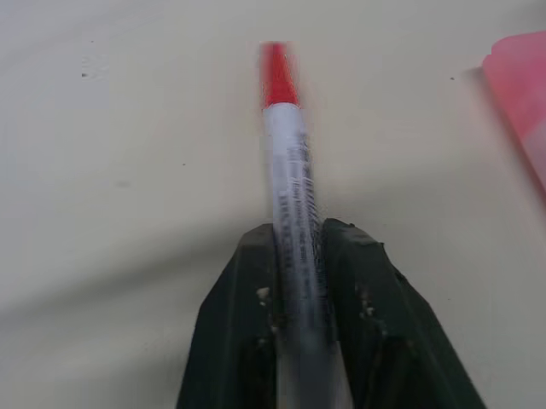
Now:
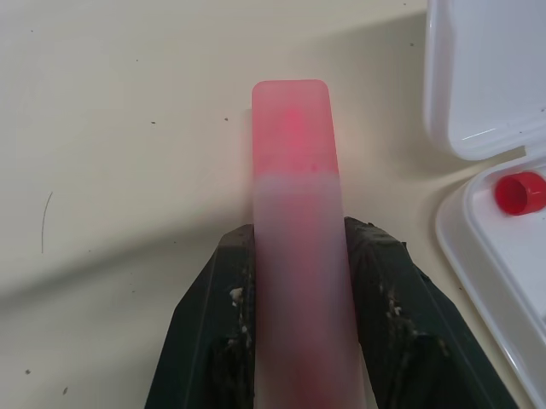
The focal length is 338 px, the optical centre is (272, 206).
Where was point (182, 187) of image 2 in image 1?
[424, 139]
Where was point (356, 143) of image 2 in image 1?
out of view
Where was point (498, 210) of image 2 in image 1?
out of view
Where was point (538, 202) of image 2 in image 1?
out of view
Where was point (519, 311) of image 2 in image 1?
out of view
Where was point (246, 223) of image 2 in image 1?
moved
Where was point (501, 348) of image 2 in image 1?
out of view
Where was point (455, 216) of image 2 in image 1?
out of view
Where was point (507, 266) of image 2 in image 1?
out of view
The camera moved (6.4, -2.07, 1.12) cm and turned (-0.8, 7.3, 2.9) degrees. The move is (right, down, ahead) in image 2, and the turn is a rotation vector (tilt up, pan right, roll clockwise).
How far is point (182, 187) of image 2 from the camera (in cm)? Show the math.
Match in image 1: (424, 139)
Lens distortion: small
Without the rotation = (424, 139) rotated by (0.8, -7.3, -2.9) degrees = (372, 131)
Shift in x = 372 - 182 = 190 px
Pixels from centre = 372 - 272 = 100 px
Depth = (focal length * move right - pixels from centre * move ahead) / shift = (338 * 6.4 - 100 * 1.12) / 190 = (2163.2 - 112) / 190 = 2051.2 / 190 = 10.8 cm
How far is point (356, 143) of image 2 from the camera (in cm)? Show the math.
Match in image 1: out of view, so can't triangulate
Depth ~ 11.0 cm
